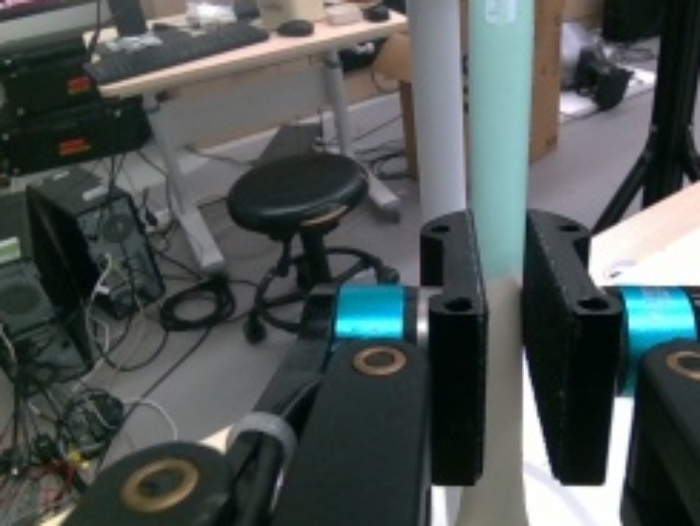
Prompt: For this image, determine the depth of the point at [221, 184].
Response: It's roughly 2.42 m from the lens.

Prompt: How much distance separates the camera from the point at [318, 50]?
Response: Somewhere near 1.61 m.

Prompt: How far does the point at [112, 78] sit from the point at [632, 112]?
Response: Straight line: 2.05 m.

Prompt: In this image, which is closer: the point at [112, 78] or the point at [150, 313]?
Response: The point at [112, 78], I think.

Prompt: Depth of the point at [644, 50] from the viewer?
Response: That's 3.12 m.

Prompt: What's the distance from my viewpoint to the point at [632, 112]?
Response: Its depth is about 2.52 m.

